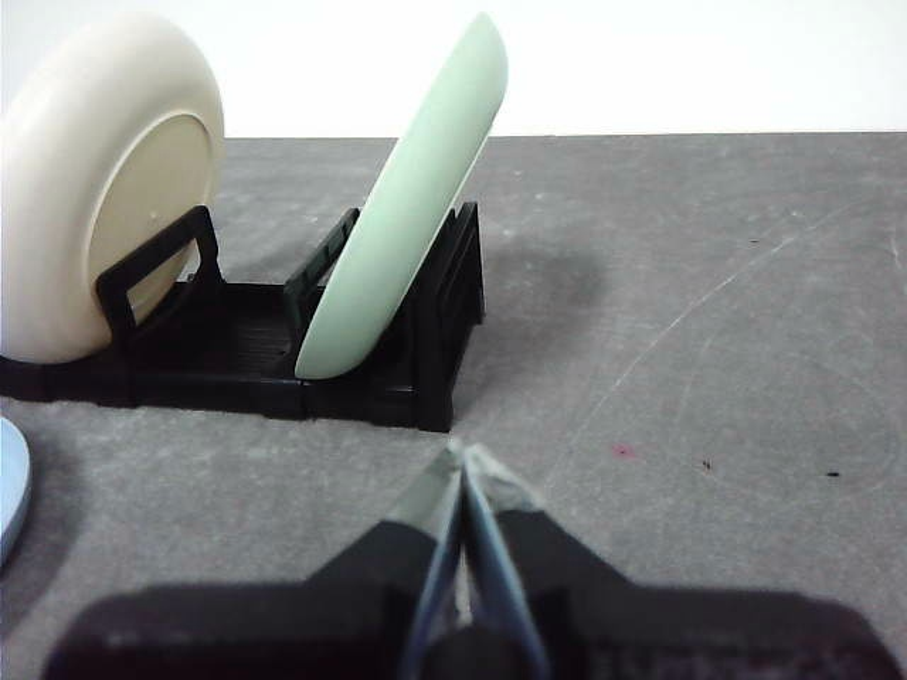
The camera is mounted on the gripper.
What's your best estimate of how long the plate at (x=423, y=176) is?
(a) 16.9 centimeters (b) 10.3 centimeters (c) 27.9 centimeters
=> (a) 16.9 centimeters
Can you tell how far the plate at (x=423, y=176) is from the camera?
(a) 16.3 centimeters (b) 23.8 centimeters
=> (b) 23.8 centimeters
